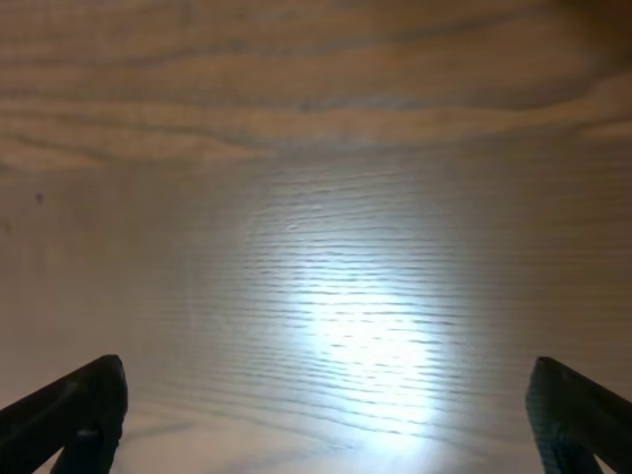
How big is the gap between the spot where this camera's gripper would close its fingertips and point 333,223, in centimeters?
13.7

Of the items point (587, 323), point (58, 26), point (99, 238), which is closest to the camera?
point (587, 323)

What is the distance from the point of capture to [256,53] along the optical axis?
0.208 m

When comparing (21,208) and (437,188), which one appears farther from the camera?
(21,208)

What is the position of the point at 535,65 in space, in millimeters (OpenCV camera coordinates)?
(93, -73, 177)

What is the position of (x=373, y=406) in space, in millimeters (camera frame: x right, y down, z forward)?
(35, 101, 255)

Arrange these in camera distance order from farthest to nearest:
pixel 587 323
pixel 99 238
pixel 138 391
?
pixel 138 391 > pixel 99 238 > pixel 587 323

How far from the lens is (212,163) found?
233 millimetres

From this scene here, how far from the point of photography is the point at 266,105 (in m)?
0.215

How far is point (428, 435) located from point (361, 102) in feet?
0.634

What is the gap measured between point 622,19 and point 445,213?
10.4cm

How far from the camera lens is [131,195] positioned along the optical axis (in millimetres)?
255

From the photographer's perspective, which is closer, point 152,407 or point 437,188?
point 437,188

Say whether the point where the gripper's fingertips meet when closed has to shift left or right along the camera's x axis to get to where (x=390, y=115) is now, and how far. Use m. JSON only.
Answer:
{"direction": "right", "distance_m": 0.033}

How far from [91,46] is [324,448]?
0.902ft

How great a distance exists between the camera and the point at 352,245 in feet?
0.742

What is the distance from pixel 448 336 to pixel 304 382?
0.093 m

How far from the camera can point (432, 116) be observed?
195 mm

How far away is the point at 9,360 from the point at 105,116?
0.734 feet

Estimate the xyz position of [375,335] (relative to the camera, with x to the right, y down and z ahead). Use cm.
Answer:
(3.4, 5.5, 23.9)

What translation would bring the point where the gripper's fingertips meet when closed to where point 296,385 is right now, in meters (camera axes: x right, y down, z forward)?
(-0.014, 0.058, 0.171)

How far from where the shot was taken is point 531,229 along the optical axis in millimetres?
198

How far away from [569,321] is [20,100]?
12.91 inches

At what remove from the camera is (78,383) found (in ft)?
0.262

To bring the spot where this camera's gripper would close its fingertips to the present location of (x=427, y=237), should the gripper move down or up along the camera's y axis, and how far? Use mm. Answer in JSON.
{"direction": "up", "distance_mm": 34}

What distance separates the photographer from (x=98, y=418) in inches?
3.38

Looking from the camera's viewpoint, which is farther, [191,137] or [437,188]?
[191,137]
